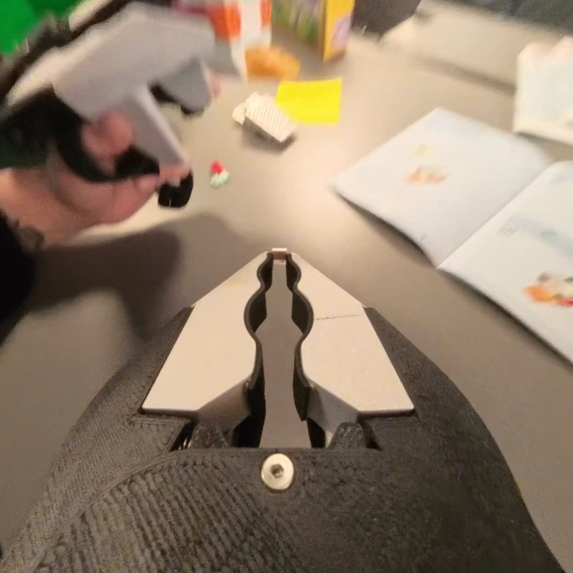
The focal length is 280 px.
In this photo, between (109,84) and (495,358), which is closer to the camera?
(109,84)

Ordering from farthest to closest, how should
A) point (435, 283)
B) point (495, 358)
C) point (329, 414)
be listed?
point (435, 283)
point (495, 358)
point (329, 414)

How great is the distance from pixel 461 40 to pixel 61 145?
51.6 centimetres

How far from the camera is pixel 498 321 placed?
0.643ft

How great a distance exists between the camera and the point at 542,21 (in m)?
1.77

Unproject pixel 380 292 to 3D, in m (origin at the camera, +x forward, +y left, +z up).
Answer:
(0.210, -0.070, -0.004)

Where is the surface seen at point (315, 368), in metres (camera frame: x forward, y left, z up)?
(0.075, -0.008, -0.022)

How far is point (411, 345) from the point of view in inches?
3.25

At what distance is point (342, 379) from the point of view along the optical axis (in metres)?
0.07

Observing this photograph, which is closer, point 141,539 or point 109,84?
point 141,539

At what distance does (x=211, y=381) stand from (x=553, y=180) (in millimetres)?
326

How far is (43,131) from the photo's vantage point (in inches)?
4.65

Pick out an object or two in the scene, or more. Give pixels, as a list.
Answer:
- tiny pale brick (279, 253)

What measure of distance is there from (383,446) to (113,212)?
8.90 inches

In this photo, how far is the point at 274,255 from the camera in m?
0.15

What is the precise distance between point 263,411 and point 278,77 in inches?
6.87

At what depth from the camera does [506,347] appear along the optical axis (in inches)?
7.40

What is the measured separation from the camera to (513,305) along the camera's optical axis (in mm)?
193
